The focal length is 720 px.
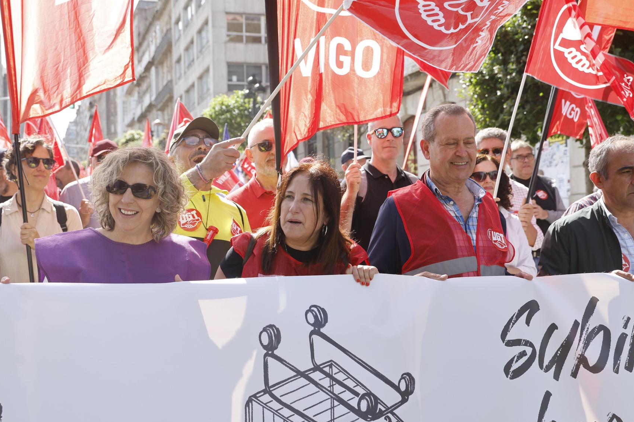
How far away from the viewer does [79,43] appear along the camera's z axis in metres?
3.14

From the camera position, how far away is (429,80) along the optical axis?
15.8 feet

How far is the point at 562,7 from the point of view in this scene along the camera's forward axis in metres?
4.61

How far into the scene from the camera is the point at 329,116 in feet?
12.1

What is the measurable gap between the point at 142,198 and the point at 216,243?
2.97 ft

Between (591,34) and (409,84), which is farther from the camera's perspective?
(409,84)

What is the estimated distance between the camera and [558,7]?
4612 mm

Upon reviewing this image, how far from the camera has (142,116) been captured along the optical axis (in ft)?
226

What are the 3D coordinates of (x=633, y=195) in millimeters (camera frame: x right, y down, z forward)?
(1426, -69, 3270)

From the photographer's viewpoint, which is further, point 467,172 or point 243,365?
point 467,172

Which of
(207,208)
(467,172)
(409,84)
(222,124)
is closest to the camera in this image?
(467,172)

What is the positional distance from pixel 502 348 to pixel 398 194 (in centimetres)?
74

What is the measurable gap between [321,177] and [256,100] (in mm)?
15592

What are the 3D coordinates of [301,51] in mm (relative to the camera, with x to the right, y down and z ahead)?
(-79, -801, 3585)

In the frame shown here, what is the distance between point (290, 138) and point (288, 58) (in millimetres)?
388

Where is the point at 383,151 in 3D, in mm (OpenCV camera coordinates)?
(369, -329, 3960)

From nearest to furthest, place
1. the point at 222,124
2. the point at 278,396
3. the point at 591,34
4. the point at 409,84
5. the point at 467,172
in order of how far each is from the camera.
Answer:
the point at 278,396, the point at 467,172, the point at 591,34, the point at 409,84, the point at 222,124

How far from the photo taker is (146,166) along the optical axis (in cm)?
279

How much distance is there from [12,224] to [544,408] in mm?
2787

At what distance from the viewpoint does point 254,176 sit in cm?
431

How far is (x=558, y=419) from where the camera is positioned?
2.70m

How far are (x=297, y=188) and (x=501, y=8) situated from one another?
1.32m

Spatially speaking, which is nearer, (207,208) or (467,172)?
(467,172)
